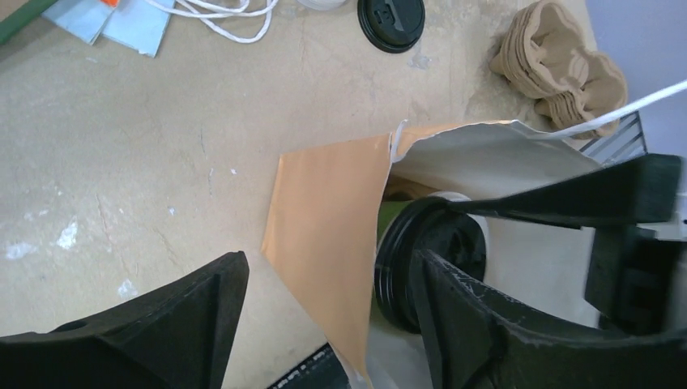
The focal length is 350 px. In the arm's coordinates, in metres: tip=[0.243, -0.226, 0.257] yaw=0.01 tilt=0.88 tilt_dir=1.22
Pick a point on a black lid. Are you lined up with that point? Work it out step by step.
Black lid: pixel (390, 18)
Going straight down, the gripper lands at: (249, 215)
Offset right in the picture ~ 0.158 m
Offset up in the picture ~ 0.230 m
Picture right, in the arm's axes = (cos(yaw), sin(yaw)) = (cos(0.01), sin(0.01)) = (1.000, 0.010)
Picture up, in the arm's axes = (-sin(yaw), cos(yaw)) = (-0.010, 1.000)
Move = offset right * picture right + offset up * picture up = 0.158 * (1.000, 0.010) + 0.230 * (-0.010, 1.000) = (0.156, 0.232) m
Goal = tip + move = (0.243, -0.226) + (0.156, 0.232) = (0.399, 0.006) m
Length of the move = sqrt(0.156**2 + 0.232**2) = 0.280 m
Lined up (within 0.02 m)? 0.280 >= 0.02, so no
